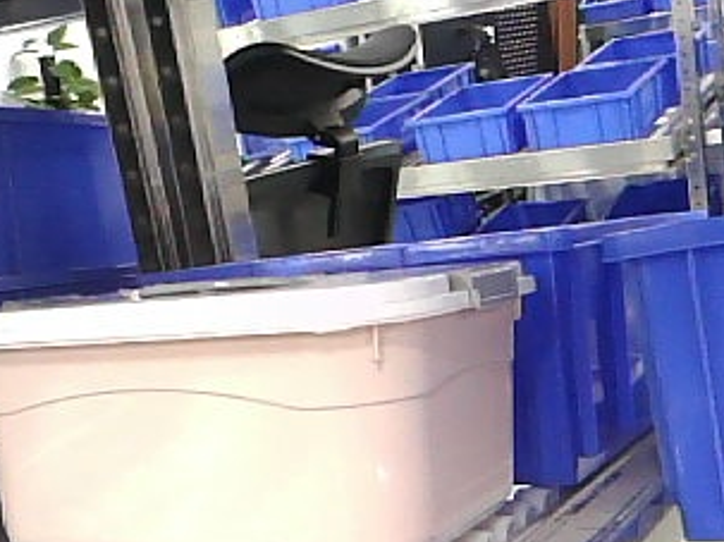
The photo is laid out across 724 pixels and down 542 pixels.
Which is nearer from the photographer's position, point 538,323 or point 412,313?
point 412,313

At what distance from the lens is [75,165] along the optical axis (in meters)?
1.20

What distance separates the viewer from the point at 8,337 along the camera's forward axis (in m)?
0.65

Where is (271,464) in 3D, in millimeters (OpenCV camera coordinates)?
(-47, 100, 604)

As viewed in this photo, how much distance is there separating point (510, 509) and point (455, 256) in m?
0.21

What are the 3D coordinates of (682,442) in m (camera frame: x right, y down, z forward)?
(0.173, 0.093, 0.635)

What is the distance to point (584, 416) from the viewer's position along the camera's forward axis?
77.2 centimetres

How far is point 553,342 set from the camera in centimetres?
74.4

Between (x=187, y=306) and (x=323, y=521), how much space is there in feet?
0.42

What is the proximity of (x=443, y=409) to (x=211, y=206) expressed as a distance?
1.856 feet

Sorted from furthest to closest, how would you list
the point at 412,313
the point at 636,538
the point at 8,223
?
the point at 8,223
the point at 636,538
the point at 412,313

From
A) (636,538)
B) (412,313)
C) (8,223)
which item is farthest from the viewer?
(8,223)

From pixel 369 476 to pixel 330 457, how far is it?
0.070ft

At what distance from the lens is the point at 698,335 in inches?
24.33

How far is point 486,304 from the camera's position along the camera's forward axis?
64.2 cm

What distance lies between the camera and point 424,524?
1.956ft

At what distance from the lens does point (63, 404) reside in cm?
66.4

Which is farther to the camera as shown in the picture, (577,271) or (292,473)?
(577,271)

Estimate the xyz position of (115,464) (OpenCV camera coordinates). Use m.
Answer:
(-0.138, 0.109, 0.661)

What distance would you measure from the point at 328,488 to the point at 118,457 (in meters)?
0.14

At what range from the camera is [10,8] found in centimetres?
146.8

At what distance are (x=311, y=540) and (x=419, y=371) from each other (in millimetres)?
104
